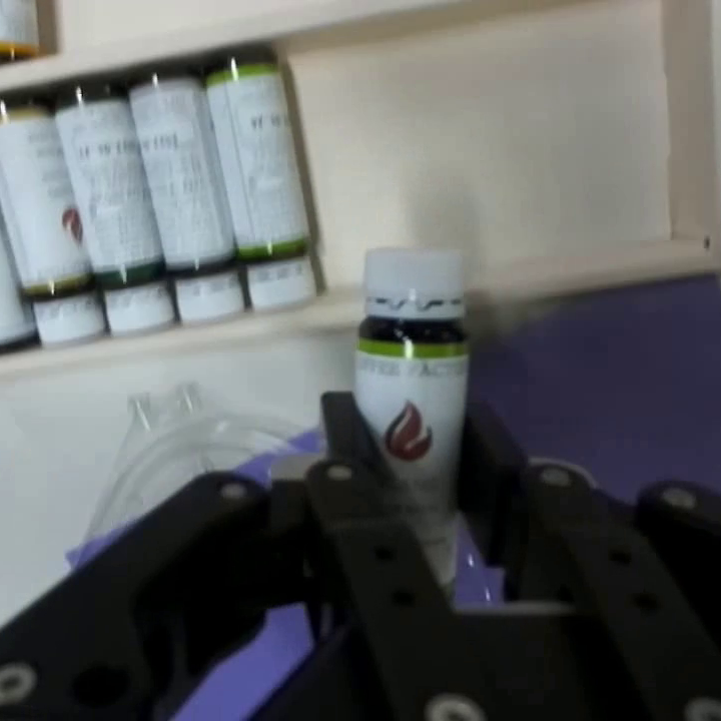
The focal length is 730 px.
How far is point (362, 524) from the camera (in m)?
0.11
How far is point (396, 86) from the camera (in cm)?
23.9
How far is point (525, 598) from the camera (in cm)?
12.9
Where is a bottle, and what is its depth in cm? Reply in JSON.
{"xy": [412, 348], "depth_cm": 15.6}
